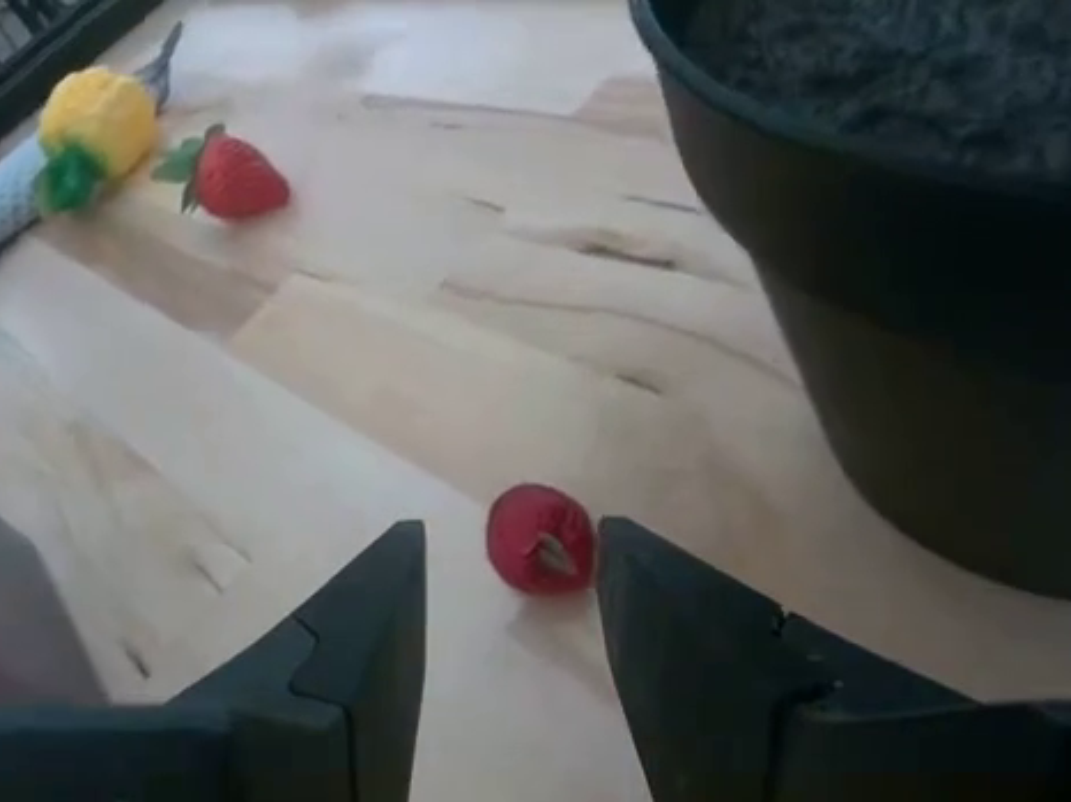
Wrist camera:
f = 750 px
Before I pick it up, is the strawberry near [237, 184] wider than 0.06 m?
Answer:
no
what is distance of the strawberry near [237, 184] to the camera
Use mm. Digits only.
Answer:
283
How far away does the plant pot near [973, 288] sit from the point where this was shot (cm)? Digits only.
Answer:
7
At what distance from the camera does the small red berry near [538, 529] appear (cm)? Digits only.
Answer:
15
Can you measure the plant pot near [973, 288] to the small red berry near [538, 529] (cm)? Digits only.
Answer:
9
